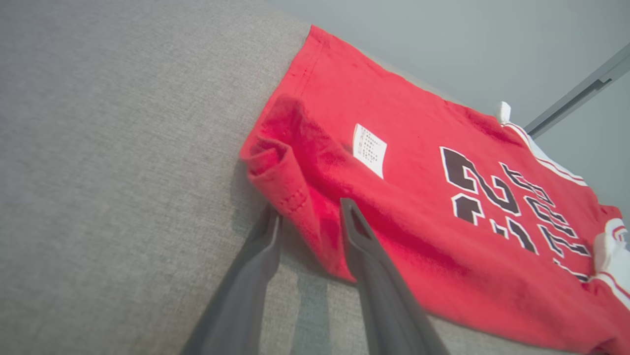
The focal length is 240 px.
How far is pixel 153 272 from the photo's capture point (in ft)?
0.30

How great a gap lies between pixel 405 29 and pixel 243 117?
55.8cm

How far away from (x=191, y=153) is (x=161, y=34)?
11.6 cm

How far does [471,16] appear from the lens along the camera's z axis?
507 millimetres

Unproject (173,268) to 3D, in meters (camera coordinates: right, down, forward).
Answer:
(-0.054, 0.038, 0.094)

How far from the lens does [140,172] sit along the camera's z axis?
109mm

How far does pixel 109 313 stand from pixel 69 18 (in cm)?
19.2

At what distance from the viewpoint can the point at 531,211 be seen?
0.20 meters

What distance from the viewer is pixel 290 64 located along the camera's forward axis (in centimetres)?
21.2

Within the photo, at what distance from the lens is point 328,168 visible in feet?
0.41

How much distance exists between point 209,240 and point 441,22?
64.7 cm

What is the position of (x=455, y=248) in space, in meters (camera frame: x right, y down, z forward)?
(0.074, 0.040, 0.125)

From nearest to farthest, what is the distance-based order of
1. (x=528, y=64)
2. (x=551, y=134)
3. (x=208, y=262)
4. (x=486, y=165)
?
1. (x=208, y=262)
2. (x=486, y=165)
3. (x=528, y=64)
4. (x=551, y=134)

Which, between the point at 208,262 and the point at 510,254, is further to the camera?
the point at 510,254

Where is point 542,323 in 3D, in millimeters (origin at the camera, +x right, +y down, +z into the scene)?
(129, 86, 129)

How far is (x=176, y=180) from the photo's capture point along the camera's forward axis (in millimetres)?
113

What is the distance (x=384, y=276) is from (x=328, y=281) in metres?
0.05

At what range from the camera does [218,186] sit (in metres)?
0.12

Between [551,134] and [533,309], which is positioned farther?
[551,134]

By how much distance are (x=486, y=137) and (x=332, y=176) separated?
23.3 cm

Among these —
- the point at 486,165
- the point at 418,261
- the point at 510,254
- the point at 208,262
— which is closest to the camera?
the point at 208,262

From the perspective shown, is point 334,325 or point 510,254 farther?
point 510,254

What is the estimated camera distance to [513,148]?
0.28 m
